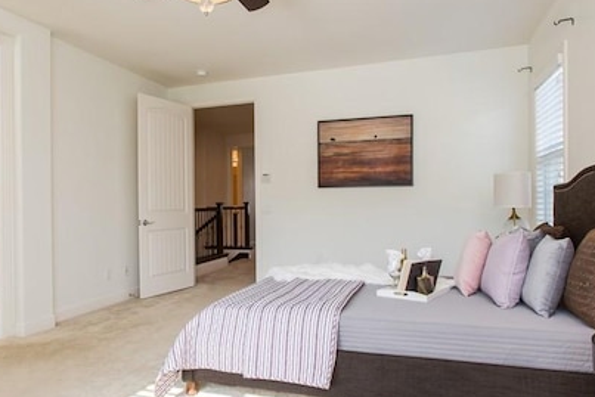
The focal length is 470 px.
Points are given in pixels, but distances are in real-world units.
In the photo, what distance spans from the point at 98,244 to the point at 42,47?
1.97 meters

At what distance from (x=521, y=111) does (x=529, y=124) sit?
185mm

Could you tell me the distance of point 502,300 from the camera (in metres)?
2.66

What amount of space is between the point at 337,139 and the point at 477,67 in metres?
1.57

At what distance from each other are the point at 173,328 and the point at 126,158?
83.9 inches

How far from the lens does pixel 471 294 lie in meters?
3.01

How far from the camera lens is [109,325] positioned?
3.94 m

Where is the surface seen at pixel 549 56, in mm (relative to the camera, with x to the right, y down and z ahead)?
(1961, -1124, 3943)

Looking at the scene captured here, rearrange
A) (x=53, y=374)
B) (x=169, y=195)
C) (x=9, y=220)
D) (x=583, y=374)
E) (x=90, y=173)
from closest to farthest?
(x=583, y=374) → (x=53, y=374) → (x=9, y=220) → (x=90, y=173) → (x=169, y=195)

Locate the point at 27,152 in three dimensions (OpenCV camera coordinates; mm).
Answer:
(-2256, -381, 3626)

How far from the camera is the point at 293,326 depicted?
2.50 meters

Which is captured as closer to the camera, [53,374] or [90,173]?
[53,374]

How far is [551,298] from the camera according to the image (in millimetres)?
2485

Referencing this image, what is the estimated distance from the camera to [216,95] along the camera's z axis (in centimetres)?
582

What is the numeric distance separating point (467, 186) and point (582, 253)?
2578 millimetres

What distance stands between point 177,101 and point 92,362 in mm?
3782

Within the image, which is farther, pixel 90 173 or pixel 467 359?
pixel 90 173

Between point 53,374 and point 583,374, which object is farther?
point 53,374

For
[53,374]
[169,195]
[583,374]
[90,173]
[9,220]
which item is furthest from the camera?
[169,195]

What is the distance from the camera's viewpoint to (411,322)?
7.98ft

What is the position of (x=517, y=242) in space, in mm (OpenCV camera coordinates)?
(1209, 245, 2797)

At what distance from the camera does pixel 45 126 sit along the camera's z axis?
3.82 m

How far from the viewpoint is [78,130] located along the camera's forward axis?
4.34m
